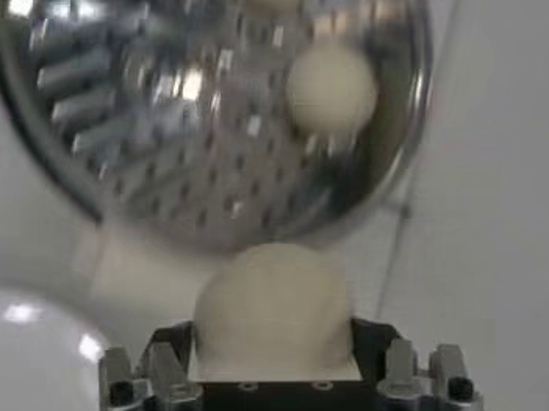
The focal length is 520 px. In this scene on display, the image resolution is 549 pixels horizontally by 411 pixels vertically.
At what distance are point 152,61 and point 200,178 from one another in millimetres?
90

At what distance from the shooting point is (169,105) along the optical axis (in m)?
0.368

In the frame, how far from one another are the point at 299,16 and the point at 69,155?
213 mm

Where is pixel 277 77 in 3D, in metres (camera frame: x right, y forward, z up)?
(0.002, 0.412, 0.102)

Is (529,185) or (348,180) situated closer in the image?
(348,180)

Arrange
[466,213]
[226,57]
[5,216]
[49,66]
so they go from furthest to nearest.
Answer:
[466,213] → [5,216] → [226,57] → [49,66]

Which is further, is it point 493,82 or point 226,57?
point 493,82

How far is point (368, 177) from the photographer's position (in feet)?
1.297

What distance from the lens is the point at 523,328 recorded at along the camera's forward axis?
653 millimetres

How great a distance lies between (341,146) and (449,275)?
0.898ft

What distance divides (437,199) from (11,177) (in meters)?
0.465

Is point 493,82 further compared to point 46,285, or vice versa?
point 493,82

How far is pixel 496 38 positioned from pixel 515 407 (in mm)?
456

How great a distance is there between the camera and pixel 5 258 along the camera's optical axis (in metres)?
0.435

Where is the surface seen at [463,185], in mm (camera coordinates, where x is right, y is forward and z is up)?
(224, 625, 24)

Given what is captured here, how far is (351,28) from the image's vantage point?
0.423 metres

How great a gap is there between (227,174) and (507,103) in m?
0.430

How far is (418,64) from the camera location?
1.328 feet

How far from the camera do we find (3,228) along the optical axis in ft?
1.433

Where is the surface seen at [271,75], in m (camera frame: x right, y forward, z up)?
(-0.003, 0.409, 0.102)

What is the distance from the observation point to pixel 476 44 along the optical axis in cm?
66.5

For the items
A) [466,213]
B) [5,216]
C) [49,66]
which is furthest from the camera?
[466,213]

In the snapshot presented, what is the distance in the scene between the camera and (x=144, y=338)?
488 millimetres
